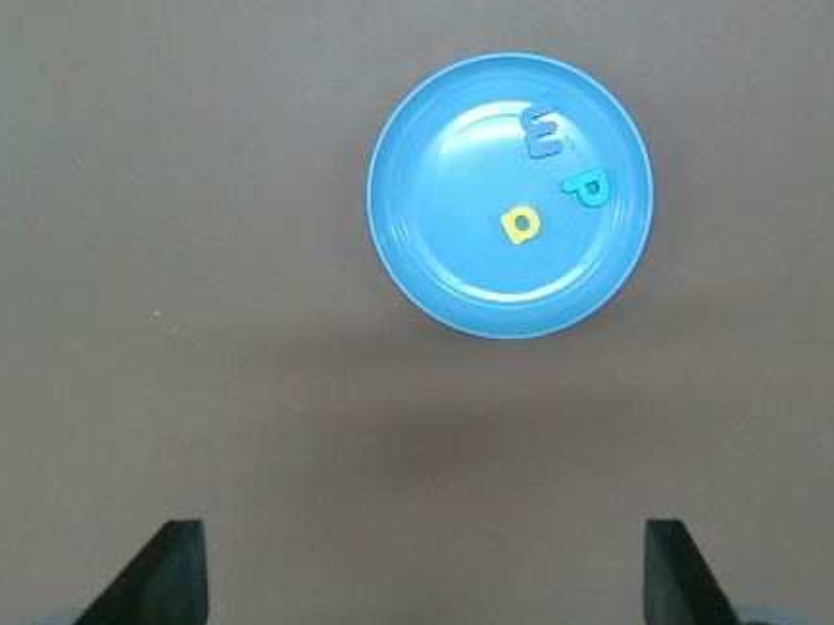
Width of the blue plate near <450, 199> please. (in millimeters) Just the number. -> 199
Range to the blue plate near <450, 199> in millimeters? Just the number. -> 532
